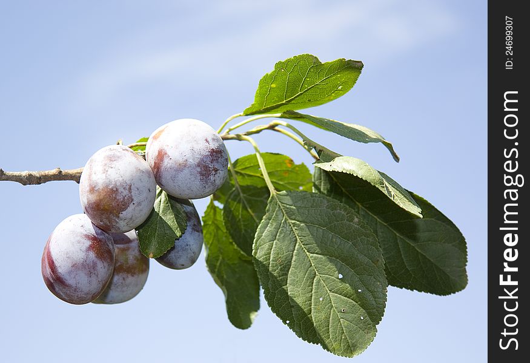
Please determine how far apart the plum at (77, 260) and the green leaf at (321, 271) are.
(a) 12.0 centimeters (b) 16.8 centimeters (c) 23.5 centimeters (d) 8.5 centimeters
a

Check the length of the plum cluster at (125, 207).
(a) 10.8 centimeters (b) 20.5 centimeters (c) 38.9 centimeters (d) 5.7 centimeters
a

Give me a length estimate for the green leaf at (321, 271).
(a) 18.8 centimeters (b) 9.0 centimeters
b

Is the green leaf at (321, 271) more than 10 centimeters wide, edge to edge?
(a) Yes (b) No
b

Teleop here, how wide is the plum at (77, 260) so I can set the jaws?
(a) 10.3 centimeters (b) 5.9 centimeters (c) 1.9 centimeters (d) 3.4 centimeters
d

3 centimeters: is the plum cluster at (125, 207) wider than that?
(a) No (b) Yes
b

